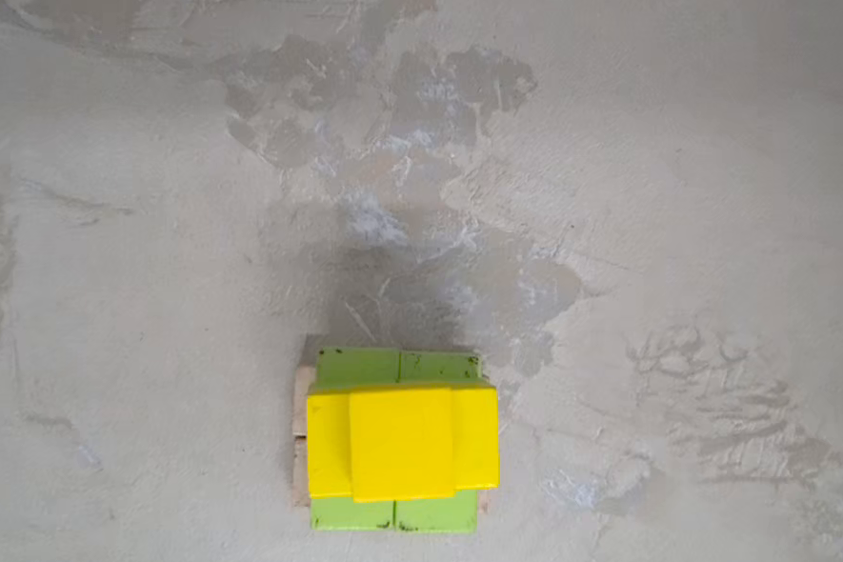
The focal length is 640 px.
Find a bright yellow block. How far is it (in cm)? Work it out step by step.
Pixel: (398, 441)
Edge pixels: (308, 446), (497, 439)
Size in pixels = sqrt((497 - 308)^2 + (446 - 439)^2) = 189 px
Physical size: about 5.9 cm
Distance = focal length * physical size / size in pixels = 640 * 5.9 / 189 = 20.0 cm
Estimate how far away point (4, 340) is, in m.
0.245
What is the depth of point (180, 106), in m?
0.256
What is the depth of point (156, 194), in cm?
25.3
